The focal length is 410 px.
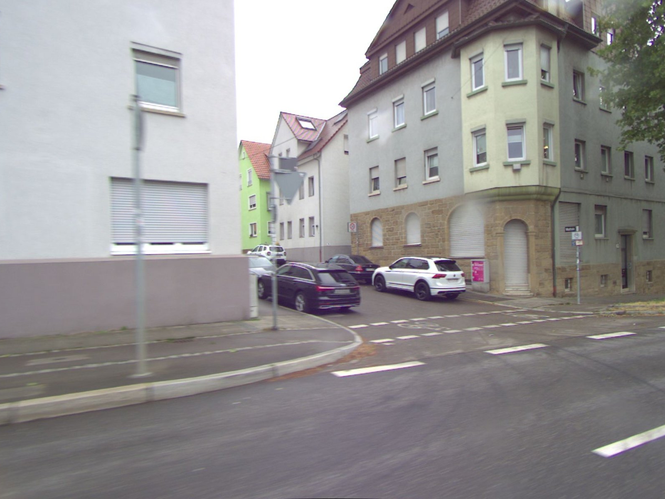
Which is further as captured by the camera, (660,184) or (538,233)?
(660,184)

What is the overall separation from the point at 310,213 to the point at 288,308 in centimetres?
1956

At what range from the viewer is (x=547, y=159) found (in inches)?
680

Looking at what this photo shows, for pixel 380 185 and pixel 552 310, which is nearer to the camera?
pixel 552 310

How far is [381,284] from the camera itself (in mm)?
18196

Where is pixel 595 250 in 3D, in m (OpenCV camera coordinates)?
(13.16, 0.07, 20.38)

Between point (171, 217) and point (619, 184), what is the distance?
22.9m

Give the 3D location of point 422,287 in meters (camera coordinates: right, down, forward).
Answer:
(3.52, 1.43, 16.00)

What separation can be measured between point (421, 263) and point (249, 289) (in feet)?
25.7

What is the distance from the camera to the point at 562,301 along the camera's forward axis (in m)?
15.1

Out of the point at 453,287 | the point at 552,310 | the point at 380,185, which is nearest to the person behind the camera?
the point at 552,310

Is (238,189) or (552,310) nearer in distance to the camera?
(238,189)

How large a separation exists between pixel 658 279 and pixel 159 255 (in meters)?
27.9

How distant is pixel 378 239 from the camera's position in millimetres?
25066

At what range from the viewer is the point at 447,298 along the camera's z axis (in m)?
15.9

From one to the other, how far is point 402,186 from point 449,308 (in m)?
10.9

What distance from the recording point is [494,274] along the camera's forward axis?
17.9 metres

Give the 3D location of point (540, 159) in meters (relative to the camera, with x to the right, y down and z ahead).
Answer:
(8.73, -3.61, 17.12)

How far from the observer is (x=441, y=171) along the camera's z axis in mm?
20401

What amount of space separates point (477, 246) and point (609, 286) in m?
8.20

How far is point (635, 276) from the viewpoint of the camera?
74.5 feet

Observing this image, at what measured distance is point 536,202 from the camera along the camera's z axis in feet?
58.2

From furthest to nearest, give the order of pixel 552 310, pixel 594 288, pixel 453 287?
pixel 594 288
pixel 453 287
pixel 552 310
